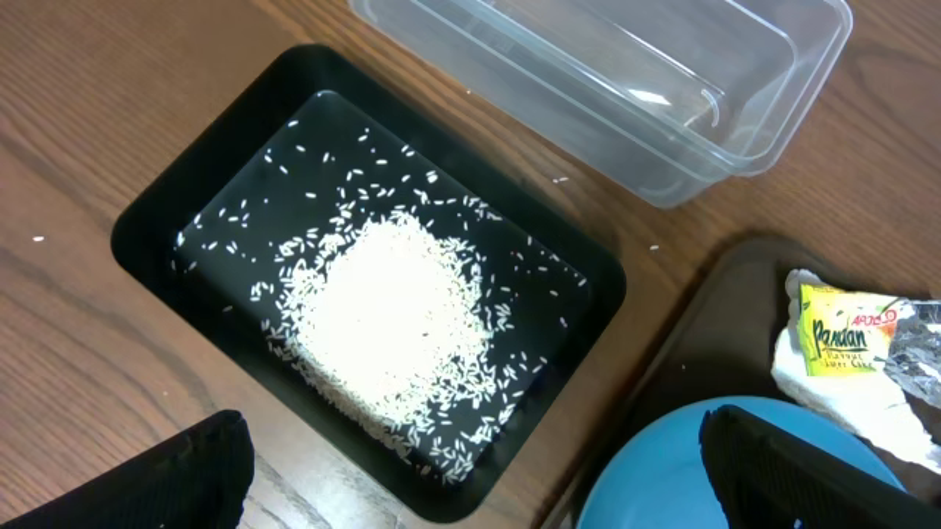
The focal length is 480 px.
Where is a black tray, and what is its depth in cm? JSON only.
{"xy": [312, 88], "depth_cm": 34.1}
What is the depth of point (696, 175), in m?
0.282
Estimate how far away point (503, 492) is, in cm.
29.8
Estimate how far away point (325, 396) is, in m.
0.303
